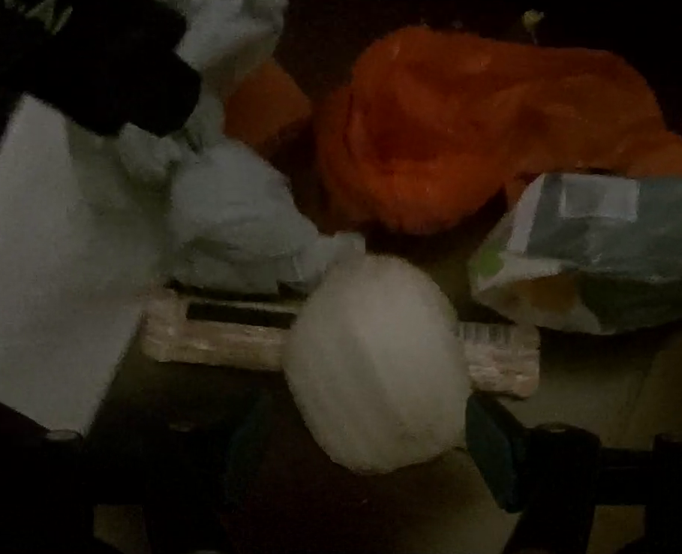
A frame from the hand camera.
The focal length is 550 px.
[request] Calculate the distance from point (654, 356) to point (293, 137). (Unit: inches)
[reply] 8.2 inches
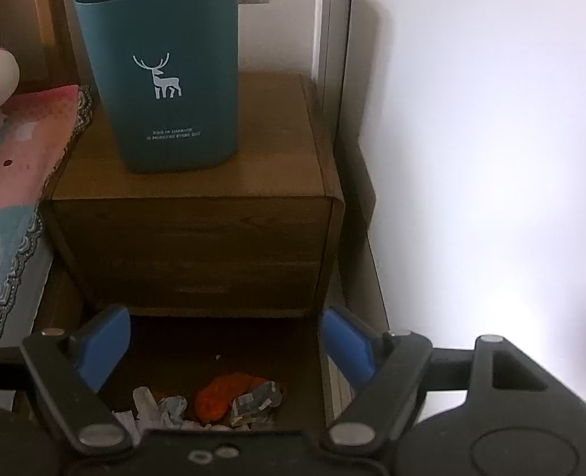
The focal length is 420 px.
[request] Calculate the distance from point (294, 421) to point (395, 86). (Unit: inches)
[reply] 27.8 inches
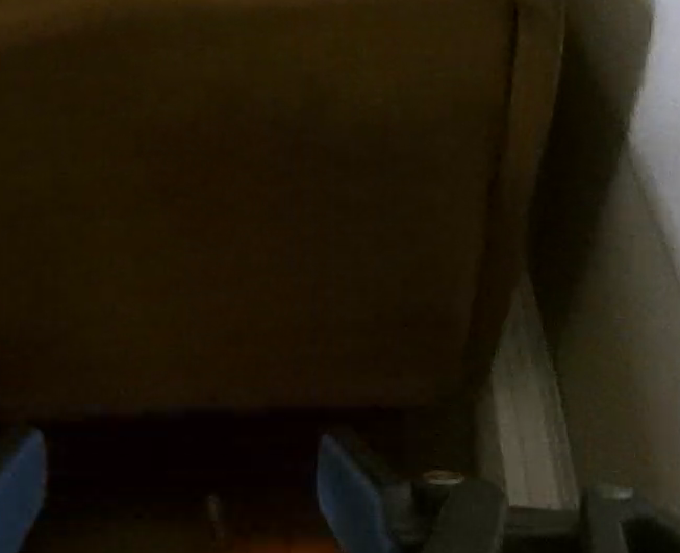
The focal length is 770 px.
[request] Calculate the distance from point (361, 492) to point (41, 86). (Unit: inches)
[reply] 11.0 inches
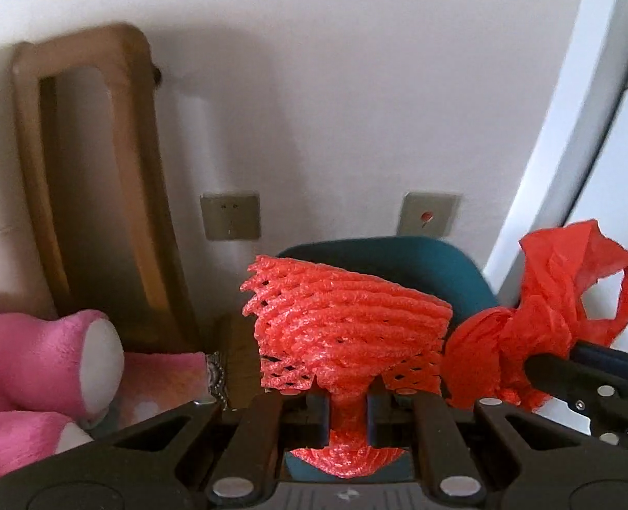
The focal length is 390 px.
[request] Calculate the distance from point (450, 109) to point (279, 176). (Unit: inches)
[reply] 9.8 inches
